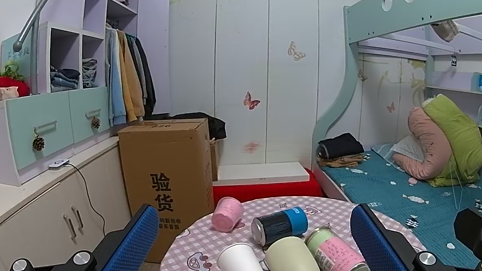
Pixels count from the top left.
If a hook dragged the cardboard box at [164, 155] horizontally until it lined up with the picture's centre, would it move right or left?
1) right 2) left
1)
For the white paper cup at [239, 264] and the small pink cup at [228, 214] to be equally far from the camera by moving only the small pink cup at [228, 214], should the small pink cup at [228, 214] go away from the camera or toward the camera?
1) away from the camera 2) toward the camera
2)
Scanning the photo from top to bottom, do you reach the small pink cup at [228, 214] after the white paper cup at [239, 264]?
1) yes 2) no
2)
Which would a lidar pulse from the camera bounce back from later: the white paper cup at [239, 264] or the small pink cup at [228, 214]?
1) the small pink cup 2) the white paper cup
1)
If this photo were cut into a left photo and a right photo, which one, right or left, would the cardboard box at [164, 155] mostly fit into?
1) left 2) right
1)
